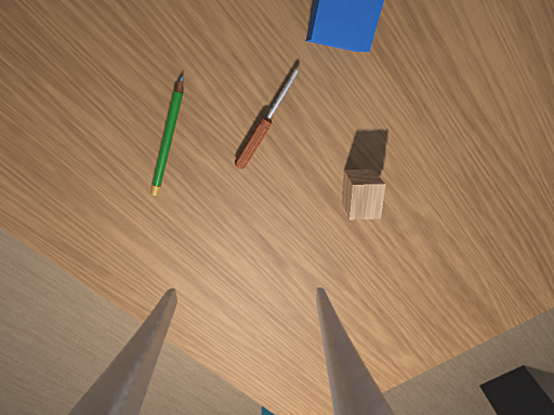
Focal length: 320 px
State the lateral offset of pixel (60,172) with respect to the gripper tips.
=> 24.8 centimetres to the left
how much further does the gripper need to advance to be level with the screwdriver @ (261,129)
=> 26.2 centimetres
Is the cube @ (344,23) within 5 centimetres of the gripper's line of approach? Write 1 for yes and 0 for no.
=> 0
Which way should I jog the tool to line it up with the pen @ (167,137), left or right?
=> left
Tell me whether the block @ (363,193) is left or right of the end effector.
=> right
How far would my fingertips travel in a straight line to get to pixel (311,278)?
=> 35.6 centimetres
